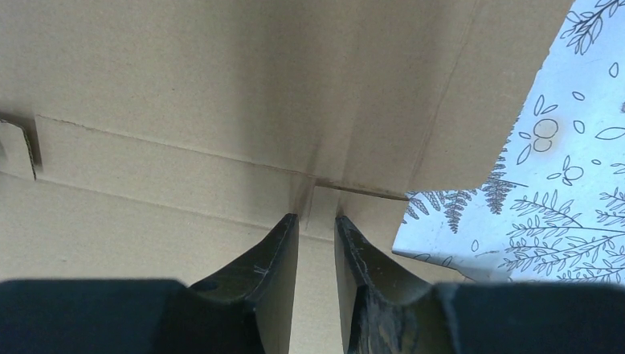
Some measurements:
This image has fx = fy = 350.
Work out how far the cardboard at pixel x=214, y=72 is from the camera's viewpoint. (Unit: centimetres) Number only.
12.9
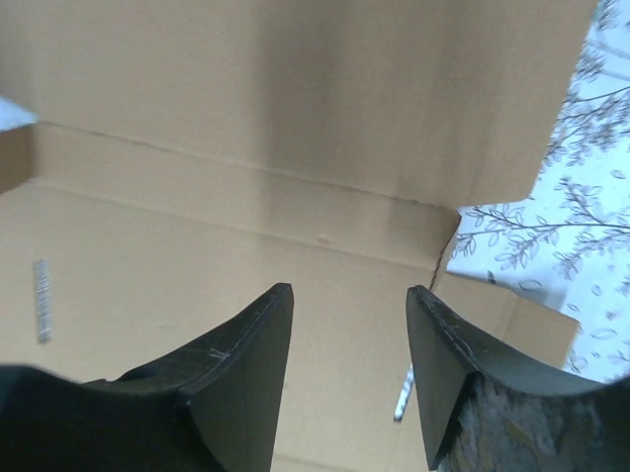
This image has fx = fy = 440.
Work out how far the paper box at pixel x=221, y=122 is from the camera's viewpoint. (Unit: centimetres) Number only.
19.3
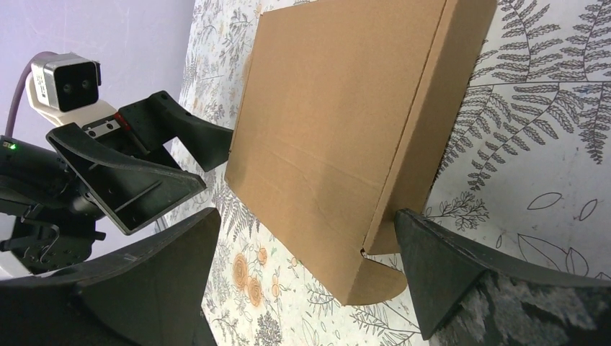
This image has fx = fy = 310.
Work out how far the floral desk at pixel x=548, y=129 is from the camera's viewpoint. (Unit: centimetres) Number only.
12.3
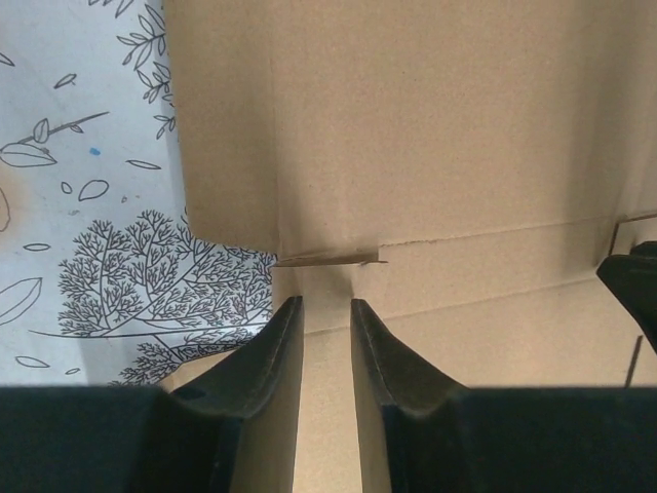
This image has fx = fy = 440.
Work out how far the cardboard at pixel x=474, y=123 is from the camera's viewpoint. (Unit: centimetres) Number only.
15.3
